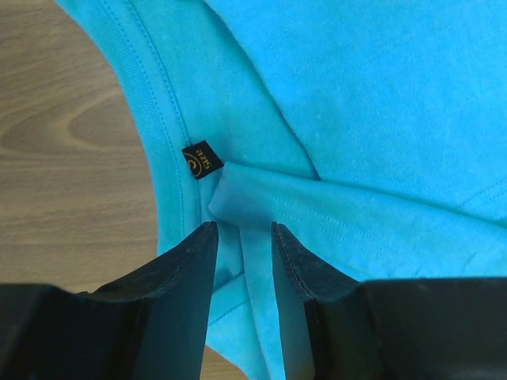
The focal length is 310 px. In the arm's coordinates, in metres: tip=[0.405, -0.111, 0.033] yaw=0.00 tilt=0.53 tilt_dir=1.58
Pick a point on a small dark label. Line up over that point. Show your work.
Small dark label: at (203, 161)
Where the gripper would land: (244, 219)
Error right in the picture ≈ -0.018 m
Error up in the picture ≈ 0.031 m
Picture right, in the arm's axes = (cos(yaw), sin(yaw)) = (cos(0.00), sin(0.00)) = (1.000, 0.000)
Picture up, in the arm's axes = (-sin(yaw), cos(yaw)) = (0.000, 1.000)
Move = error right * picture right + error up * picture up = -0.018 * (1.000, 0.000) + 0.031 * (0.000, 1.000) = (-0.018, 0.031) m
New position = tip + move = (0.405, -0.111) + (-0.018, 0.031) = (0.387, -0.080) m
Length of the move = sqrt((-0.018)^2 + 0.031^2) = 0.036 m
Already lined up (within 0.02 m)? 0.036 >= 0.02, so no
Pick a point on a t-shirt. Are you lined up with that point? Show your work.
T-shirt: at (351, 115)
Where the gripper would land: (244, 219)
Error right in the picture ≈ 0.049 m
Error up in the picture ≈ 0.052 m
Picture right, in the arm's axes = (cos(yaw), sin(yaw)) = (cos(0.00), sin(0.00)) = (1.000, 0.000)
Picture up, in the arm's axes = (-sin(yaw), cos(yaw)) = (0.000, 1.000)
Move = error right * picture right + error up * picture up = 0.049 * (1.000, 0.000) + 0.052 * (0.000, 1.000) = (0.049, 0.052) m
New position = tip + move = (0.405, -0.111) + (0.049, 0.052) = (0.454, -0.059) m
Length of the move = sqrt(0.049^2 + 0.052^2) = 0.071 m
Lined up (within 0.02 m)? 0.071 >= 0.02, so no
